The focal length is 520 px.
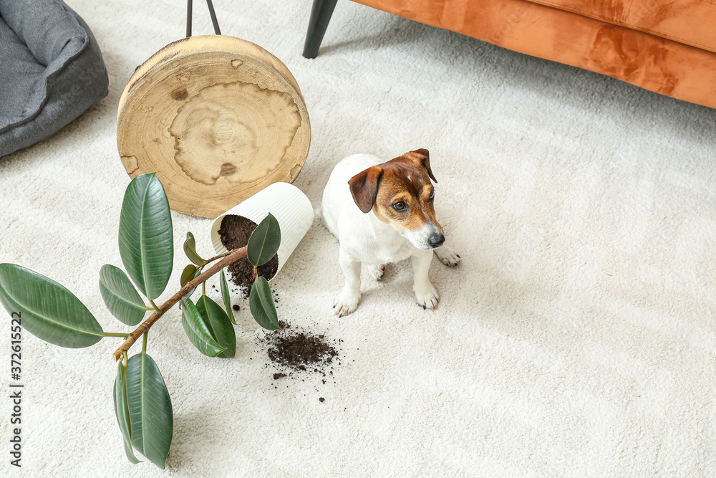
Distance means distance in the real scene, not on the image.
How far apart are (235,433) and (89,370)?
41cm

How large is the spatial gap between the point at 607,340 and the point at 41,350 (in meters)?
1.48

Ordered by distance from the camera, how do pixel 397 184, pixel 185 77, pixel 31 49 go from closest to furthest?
pixel 397 184
pixel 185 77
pixel 31 49

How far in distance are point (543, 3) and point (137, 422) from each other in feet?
5.07

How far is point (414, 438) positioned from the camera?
4.11 feet

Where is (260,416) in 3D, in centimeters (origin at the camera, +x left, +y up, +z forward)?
(24, -43, 127)

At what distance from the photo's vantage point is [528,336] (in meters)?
1.40

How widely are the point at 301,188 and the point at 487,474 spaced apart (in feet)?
3.19

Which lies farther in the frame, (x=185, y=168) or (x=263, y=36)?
(x=263, y=36)

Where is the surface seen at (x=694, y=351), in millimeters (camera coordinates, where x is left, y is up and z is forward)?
(-892, -298, 1387)

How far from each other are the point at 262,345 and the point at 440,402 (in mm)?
476

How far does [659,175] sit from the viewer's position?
172 cm

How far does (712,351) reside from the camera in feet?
4.55

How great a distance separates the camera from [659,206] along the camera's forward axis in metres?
1.65

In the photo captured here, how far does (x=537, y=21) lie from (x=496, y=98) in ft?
1.10

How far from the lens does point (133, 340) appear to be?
1131 millimetres

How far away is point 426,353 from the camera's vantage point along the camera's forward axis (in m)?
1.37

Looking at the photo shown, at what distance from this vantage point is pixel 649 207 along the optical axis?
1.65 m

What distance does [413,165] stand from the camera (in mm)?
1123

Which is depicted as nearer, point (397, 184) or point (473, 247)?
point (397, 184)

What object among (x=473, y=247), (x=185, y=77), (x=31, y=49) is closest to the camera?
(x=185, y=77)

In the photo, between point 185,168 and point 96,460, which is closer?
point 96,460

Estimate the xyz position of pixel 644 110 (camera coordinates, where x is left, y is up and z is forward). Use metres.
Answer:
(-1.02, 0.46, 1.87)
